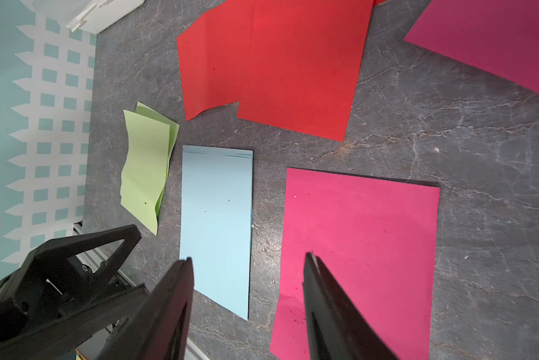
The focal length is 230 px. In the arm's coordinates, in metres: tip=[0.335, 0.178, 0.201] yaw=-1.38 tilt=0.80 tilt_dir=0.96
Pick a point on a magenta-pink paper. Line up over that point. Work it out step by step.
Magenta-pink paper: pixel (363, 221)
Going straight down, the gripper lands at: (348, 210)
Error right in the picture ~ 0.015 m
Error up in the picture ~ -0.009 m
Picture right, in the arm's axes = (cos(yaw), sin(yaw)) = (cos(-1.38), sin(-1.38)) = (0.190, -0.982)
Picture up, in the arm's axes = (-sin(yaw), cos(yaw)) = (0.982, 0.190)
Move = error right * picture right + error up * picture up = 0.015 * (0.190, -0.982) + (-0.009) * (0.982, 0.190) = (-0.006, -0.016) m
New position = tip + move = (0.335, 0.178) + (-0.006, -0.016) = (0.329, 0.162) m
Length of the move = sqrt((-0.006)**2 + (-0.016)**2) = 0.017 m
Lined up already (within 0.02 m)? 0.017 < 0.02, so yes
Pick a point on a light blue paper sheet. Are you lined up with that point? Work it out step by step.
Light blue paper sheet: pixel (215, 226)
Going straight down, the gripper lands at: (348, 210)
Error right in the picture ~ -0.194 m
Error up in the picture ~ -0.043 m
Picture right, in the arm's axes = (cos(yaw), sin(yaw)) = (cos(-1.38), sin(-1.38)) = (0.190, -0.982)
Picture up, in the arm's axes = (-sin(yaw), cos(yaw)) = (0.982, 0.190)
Move = error right * picture right + error up * picture up = -0.194 * (0.190, -0.982) + (-0.043) * (0.982, 0.190) = (-0.079, 0.182) m
New position = tip + move = (0.335, 0.178) + (-0.079, 0.182) = (0.256, 0.360) m
Length of the move = sqrt((-0.079)**2 + 0.182**2) = 0.198 m
Lined up (within 0.02 m)? 0.198 >= 0.02, so no
